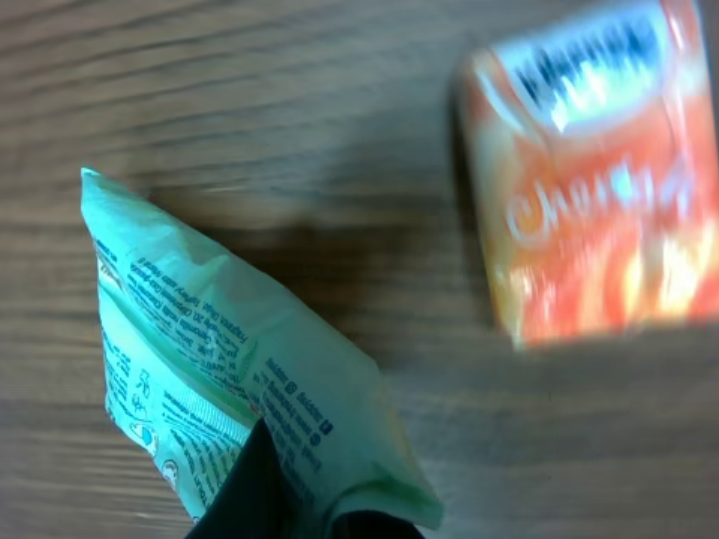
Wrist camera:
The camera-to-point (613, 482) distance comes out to 6.3 inches.
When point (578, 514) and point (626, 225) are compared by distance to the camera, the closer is point (626, 225).
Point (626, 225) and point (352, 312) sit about 3.0 inches from each other.
